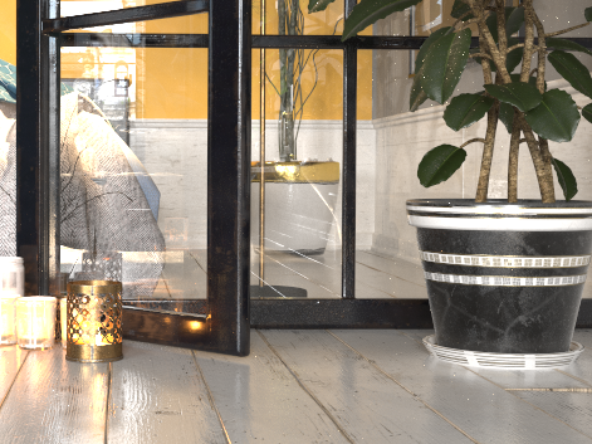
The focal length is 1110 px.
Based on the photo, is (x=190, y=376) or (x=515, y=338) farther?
(x=515, y=338)

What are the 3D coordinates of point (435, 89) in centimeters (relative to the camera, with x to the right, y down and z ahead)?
(23, -22, 192)

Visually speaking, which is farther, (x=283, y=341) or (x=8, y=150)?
(x=8, y=150)

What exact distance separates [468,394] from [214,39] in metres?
0.78

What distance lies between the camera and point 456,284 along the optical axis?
205 centimetres

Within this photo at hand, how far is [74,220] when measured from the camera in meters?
2.30

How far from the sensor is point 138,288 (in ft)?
7.20

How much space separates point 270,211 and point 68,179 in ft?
1.51

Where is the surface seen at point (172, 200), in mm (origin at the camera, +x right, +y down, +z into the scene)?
(-237, -41, 2131)

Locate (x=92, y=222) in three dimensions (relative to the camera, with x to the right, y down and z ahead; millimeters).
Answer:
(-421, 0, 2270)

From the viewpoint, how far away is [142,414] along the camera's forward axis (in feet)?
5.16

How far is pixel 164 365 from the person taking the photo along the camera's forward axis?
6.51 feet

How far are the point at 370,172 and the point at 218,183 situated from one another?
557mm

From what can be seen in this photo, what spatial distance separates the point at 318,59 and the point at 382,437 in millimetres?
1188

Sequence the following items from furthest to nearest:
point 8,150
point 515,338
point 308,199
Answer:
point 8,150
point 308,199
point 515,338

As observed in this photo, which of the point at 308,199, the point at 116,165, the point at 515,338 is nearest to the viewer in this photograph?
the point at 515,338

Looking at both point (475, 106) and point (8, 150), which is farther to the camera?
point (8, 150)

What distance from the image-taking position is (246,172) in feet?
6.64

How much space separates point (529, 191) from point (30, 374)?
4.07 ft

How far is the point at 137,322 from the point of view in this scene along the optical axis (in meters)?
2.18

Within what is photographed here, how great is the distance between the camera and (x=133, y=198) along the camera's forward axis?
7.20 ft

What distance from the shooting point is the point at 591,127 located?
2.58 m

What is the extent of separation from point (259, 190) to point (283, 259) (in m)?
0.16
